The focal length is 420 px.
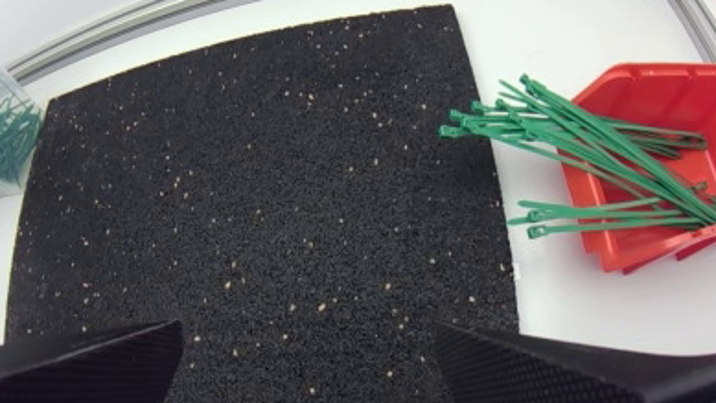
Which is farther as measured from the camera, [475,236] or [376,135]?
[376,135]

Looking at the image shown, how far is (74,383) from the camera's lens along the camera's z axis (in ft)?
0.195

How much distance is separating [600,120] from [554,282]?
14.6 centimetres

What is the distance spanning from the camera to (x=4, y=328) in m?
0.394

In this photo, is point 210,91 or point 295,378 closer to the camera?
point 295,378

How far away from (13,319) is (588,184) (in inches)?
25.57

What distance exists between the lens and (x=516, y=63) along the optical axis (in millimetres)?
424

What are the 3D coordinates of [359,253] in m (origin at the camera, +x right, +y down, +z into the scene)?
(0.002, 0.045, 0.361)

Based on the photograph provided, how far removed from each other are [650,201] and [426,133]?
0.224 meters

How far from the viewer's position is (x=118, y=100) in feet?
1.571

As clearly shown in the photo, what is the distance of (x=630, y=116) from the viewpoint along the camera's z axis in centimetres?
32.0

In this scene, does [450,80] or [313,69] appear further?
[313,69]

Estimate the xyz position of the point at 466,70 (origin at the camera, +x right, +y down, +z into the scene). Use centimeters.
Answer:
(11.5, -13.6, 41.4)

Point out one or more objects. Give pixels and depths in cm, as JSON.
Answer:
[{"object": "mat", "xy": [267, 229], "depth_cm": 38.1}]

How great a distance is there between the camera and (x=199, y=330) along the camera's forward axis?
35.5cm

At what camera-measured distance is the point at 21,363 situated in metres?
0.049

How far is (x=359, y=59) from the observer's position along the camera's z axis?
1.433 feet

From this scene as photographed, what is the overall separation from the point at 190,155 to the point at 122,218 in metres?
0.106
